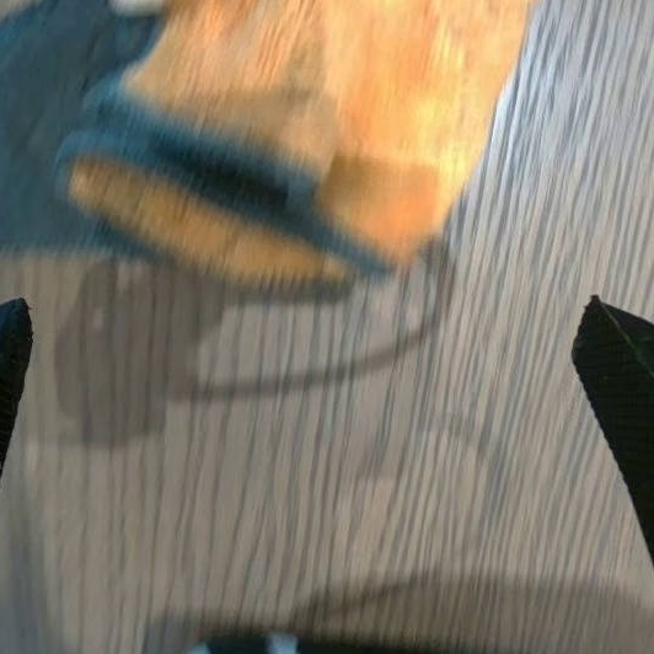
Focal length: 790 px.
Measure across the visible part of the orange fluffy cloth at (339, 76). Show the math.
True size: about 8.3 cm
Edge pixels: (166, 7), (488, 136)
Size in the image = sqrt((488 - 166)^2 + (136 - 7)^2) = 347 px
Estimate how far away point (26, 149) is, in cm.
22.2
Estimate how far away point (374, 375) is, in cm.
26.3
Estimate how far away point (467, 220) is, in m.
0.243
